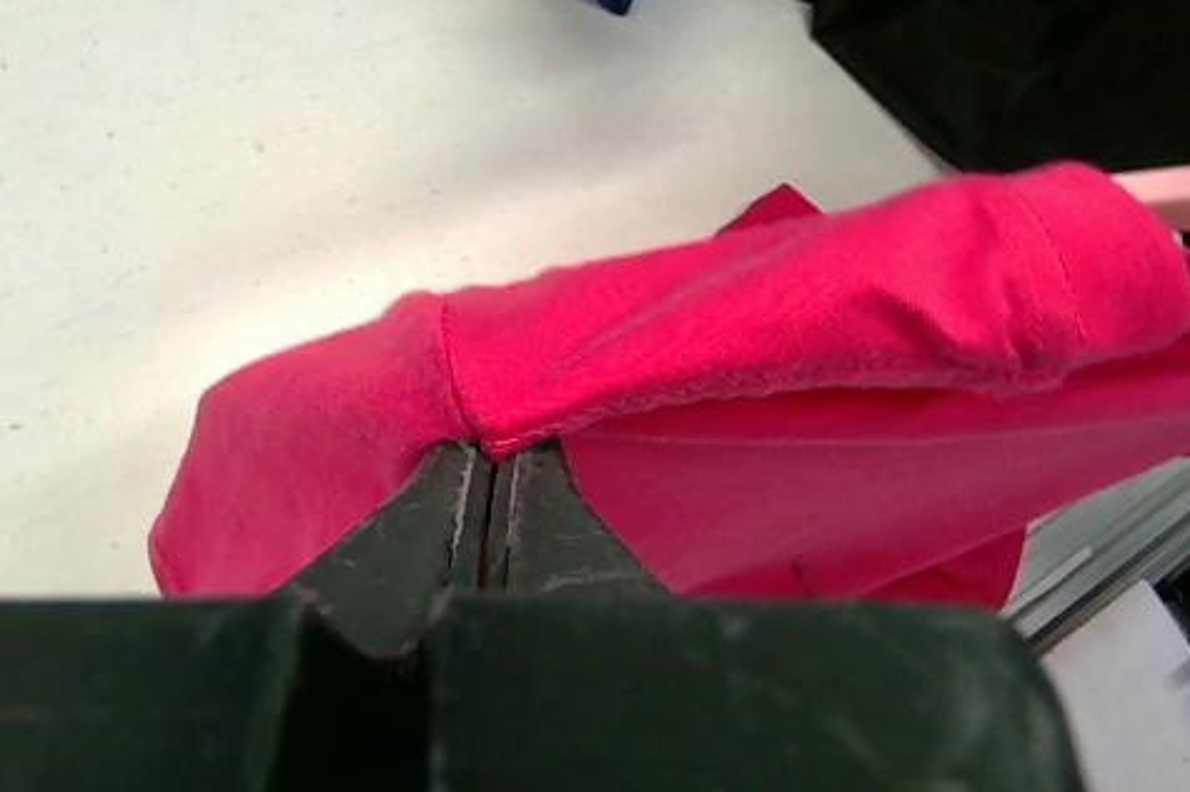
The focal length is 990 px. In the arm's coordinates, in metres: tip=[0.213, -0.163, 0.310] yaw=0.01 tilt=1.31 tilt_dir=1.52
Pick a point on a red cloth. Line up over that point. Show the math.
Red cloth: at (762, 314)
Going straight down, the gripper lands at: (507, 433)
Gap right in the image ≈ 0.031 m
Gap up in the image ≈ 0.012 m
Image right, in the arm's axes = (cos(yaw), sin(yaw)) = (cos(0.01), sin(0.01)) = (1.000, 0.010)
Image up, in the arm's axes = (-sin(yaw), cos(yaw)) = (-0.010, 1.000)
Move = gap right · image right + gap up · image up = 0.031 · (1.000, 0.010) + 0.012 · (-0.010, 1.000) = (0.031, 0.012) m
New position = tip + move = (0.213, -0.163) + (0.031, 0.012) = (0.244, -0.151) m
Distance to move = √(0.031² + 0.012²) = 0.033 m
Lined up before moving (within 0.02 m)? 0.033 ≥ 0.02, so no
